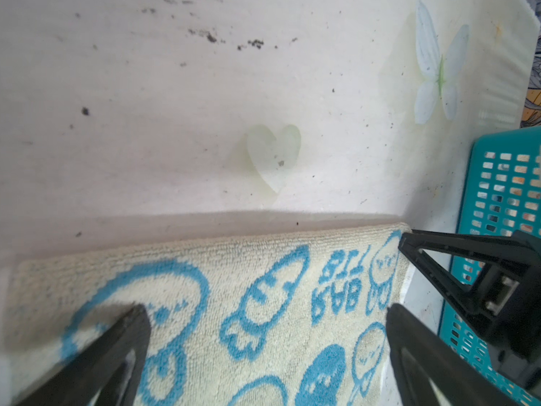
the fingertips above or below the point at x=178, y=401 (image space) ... Above
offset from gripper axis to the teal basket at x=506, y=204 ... Right: 25 centimetres, down: 5 centimetres
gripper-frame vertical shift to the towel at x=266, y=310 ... Down: 3 centimetres
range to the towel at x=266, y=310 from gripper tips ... 4 centimetres
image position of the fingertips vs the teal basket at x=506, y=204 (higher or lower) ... Lower
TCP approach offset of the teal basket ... 15 centimetres
